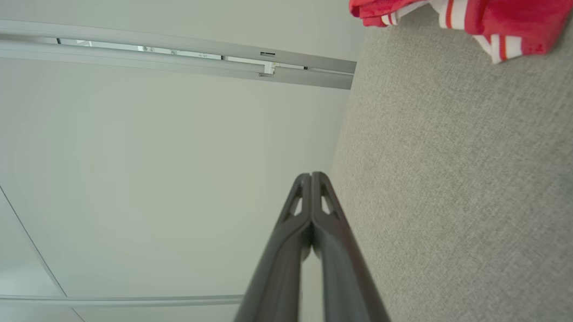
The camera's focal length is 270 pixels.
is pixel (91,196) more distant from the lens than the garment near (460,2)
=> Yep.
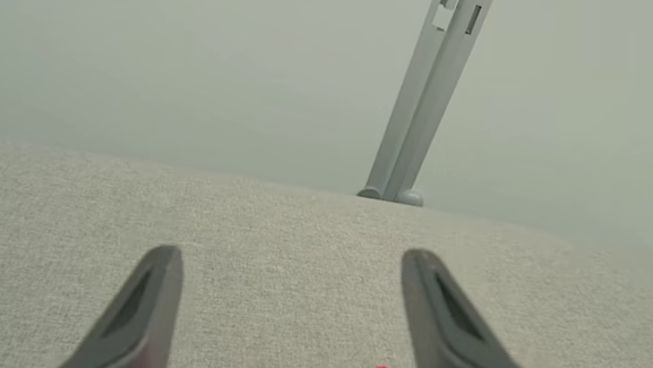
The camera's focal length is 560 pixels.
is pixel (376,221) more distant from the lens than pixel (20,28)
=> Nope.
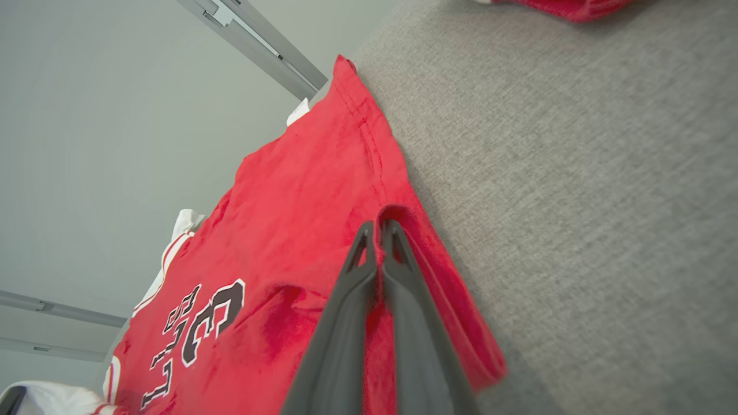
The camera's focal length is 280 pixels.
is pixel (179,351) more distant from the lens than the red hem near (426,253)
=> Yep.
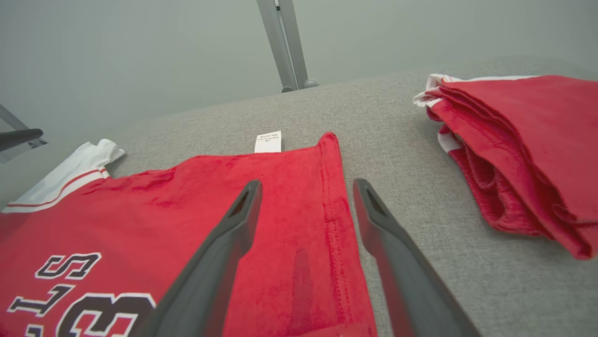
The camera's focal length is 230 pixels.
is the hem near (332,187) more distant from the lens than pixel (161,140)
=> Nope.
